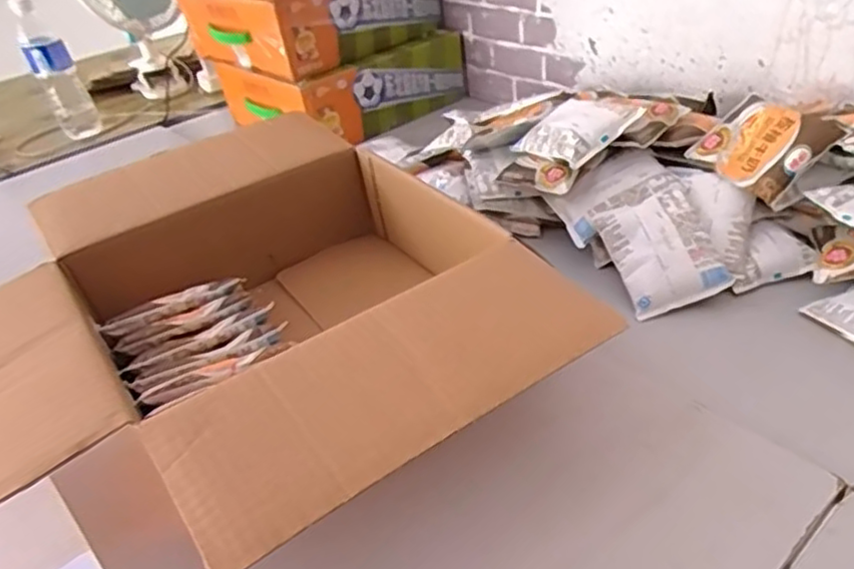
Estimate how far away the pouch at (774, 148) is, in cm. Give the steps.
Edges: (685, 155), (843, 129)
Real size ≈ 16.2 cm
Apparent size = √((843 − 685)² + (155 − 129)²) = 160 px
Focal length ≈ 650 px
Depth = focal length × real size ÷ apparent size = 650 × 16.2 ÷ 160 = 65.8 cm
